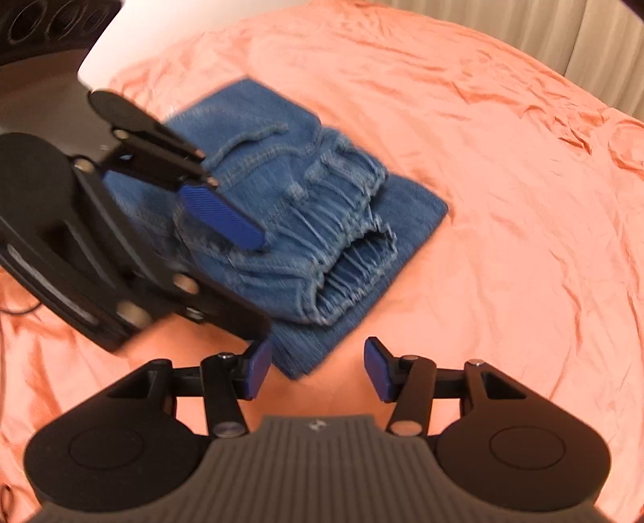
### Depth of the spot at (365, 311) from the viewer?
22.0 centimeters or so.

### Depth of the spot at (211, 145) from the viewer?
28.3 centimeters or so.

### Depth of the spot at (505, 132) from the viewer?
34.3 centimeters or so.

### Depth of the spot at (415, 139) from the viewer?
32.5 centimeters or so.

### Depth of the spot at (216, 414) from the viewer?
6.1 centimeters or so.

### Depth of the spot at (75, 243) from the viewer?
9.4 centimeters or so.

